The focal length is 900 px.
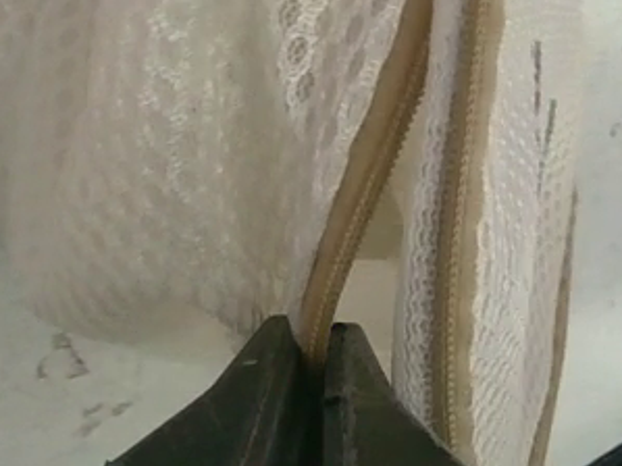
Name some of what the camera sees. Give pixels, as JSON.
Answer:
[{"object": "tan zipper band", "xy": [469, 123]}]

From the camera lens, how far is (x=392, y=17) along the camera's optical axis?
0.122 metres

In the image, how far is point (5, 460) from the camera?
8.23 inches

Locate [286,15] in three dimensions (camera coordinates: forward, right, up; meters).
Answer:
(0.126, -0.003, 0.030)

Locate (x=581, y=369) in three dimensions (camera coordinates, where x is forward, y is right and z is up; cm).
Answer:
(39.0, 11.9, -6.0)

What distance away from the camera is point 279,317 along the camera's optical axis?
0.137 meters

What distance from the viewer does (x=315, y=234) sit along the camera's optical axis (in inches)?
4.72

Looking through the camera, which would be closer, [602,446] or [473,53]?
[473,53]

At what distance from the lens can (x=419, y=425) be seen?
9.6cm

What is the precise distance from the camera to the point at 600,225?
0.355 m

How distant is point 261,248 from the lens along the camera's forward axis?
0.133 metres

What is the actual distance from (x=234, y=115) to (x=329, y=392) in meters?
0.044

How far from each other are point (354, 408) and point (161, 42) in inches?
2.43

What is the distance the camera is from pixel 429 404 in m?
0.111

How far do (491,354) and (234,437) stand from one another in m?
0.045

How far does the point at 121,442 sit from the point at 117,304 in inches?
3.42

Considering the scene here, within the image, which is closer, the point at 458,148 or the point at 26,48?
the point at 458,148

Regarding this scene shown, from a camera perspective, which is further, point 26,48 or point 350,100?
point 26,48
